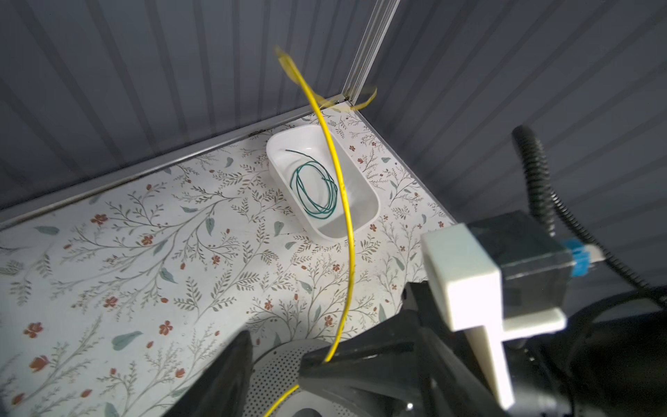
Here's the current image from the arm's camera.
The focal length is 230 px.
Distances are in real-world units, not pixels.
Could you work out the distance between the spot at pixel 560,189 and the spot at pixel 487,315? A rough figure will do. Spell it out.
=> fifty-six centimetres
Which of the two, the spot at pixel 475,337 or the spot at pixel 560,189, is further from the camera?
=> the spot at pixel 560,189
From this vantage point, how far off is the spot at pixel 260,333? A rough figure will do. Spell it out.
=> thirty-seven centimetres
Find the distance between the spot at pixel 540,389 and the camera. A rough figure will do. Spell it out.
=> thirteen centimetres
